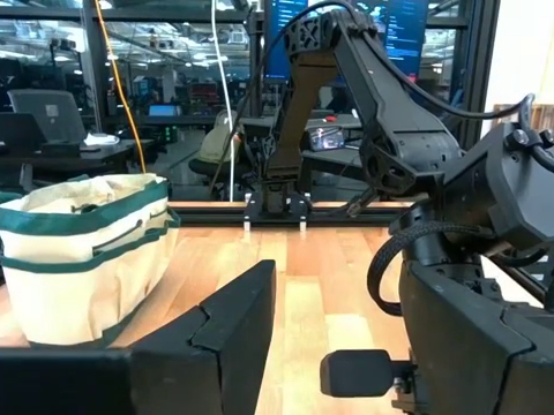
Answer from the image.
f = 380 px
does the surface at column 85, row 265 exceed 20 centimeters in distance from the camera Yes.
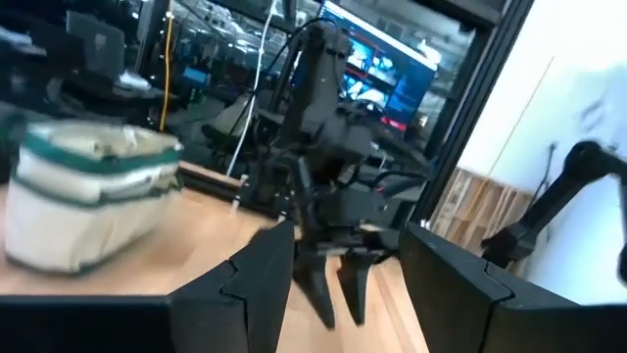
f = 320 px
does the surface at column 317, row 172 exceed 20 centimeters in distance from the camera Yes.
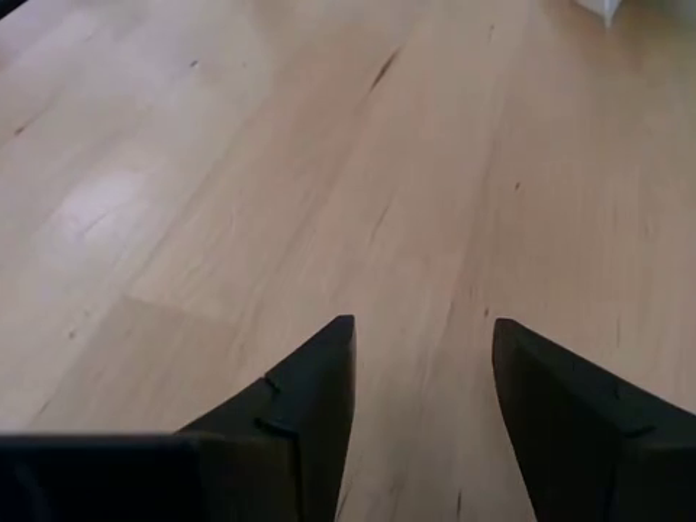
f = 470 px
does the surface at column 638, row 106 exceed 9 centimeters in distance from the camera Yes.
